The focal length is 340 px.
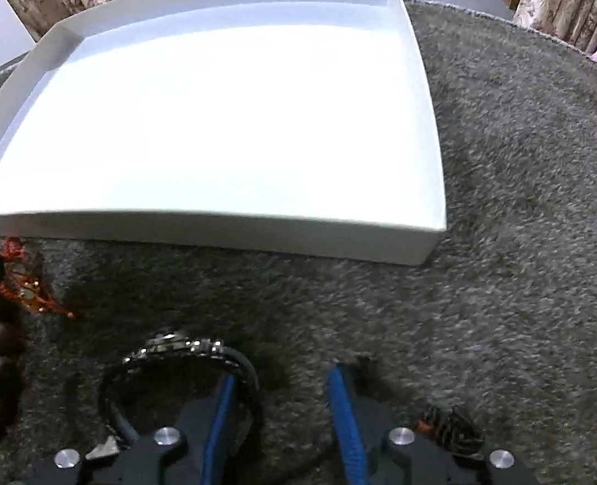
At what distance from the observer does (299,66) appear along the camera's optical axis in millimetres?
199

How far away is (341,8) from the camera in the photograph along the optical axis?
0.769 ft

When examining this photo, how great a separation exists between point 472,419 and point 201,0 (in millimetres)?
356

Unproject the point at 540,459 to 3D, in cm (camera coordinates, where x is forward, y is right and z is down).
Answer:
(9.8, 10.8, 8.9)

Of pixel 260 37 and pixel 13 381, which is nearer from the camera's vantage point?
pixel 13 381

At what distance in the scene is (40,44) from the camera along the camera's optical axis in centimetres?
22.6

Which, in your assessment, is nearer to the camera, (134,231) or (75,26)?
(134,231)

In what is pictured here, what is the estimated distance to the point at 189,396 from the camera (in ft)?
0.40

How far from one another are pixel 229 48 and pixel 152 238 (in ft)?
0.51

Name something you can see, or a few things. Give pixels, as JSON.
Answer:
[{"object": "black cord bracelet", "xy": [182, 363]}]

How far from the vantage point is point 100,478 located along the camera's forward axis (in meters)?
0.06

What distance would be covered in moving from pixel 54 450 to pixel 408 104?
262mm

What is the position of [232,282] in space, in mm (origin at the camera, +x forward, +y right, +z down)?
(142, -28, 17)

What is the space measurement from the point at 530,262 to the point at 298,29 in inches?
8.58

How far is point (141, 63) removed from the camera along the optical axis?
221 millimetres

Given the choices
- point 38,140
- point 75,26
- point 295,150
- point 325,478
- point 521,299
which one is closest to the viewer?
point 325,478

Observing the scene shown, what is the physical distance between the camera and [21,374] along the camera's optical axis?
126 millimetres

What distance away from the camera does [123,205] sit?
12.1 cm
